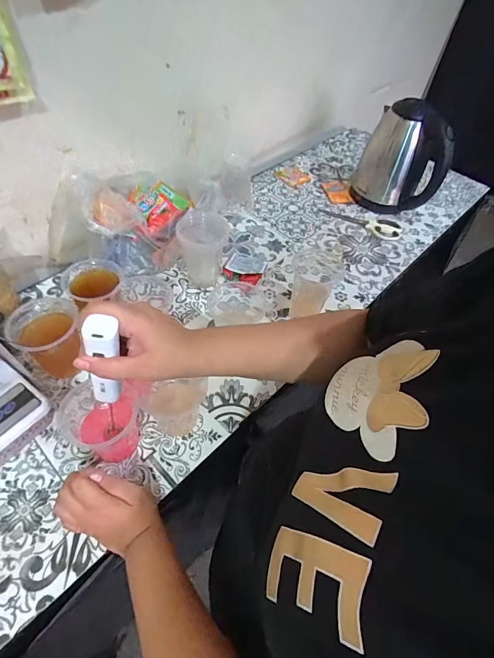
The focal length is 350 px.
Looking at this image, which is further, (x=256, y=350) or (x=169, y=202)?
(x=169, y=202)

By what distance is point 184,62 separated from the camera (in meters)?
1.010

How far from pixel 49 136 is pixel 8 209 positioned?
136mm

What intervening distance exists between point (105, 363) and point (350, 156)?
102.8cm

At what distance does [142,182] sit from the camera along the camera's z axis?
67.7cm

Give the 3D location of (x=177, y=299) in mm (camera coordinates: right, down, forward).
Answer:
(-130, -56, 665)

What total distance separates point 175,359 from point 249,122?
1.252 meters

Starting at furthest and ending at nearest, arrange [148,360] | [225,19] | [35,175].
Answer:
[225,19]
[35,175]
[148,360]

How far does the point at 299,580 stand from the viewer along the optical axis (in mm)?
199

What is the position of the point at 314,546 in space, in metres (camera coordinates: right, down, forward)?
(0.039, 0.125, 0.203)

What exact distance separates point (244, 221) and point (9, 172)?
45.3 cm

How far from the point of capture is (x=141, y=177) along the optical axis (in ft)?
2.201

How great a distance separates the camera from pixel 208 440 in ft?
1.664

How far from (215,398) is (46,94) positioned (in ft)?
2.065

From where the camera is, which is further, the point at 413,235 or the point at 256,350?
the point at 413,235

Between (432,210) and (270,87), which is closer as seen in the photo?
(432,210)

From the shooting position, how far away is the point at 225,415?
530mm

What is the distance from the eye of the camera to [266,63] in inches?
39.75

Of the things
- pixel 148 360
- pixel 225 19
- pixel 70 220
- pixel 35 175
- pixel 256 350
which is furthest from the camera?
pixel 225 19

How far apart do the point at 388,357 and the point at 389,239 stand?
25.50 inches

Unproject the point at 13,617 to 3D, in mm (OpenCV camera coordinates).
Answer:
(-249, 307, 377)

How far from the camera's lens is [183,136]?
0.743 metres

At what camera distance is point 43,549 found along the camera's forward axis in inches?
16.39
